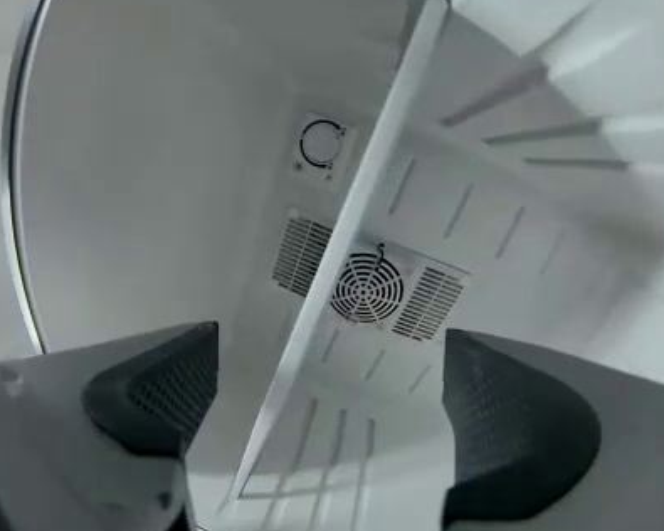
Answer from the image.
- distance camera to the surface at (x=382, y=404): 0.332 metres
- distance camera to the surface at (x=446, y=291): 0.254 metres
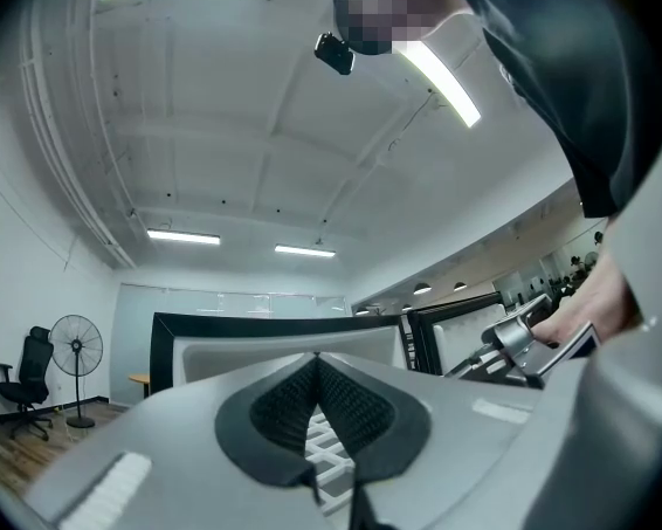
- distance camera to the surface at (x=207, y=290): 3.660 metres
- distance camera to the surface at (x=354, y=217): 4.270 metres
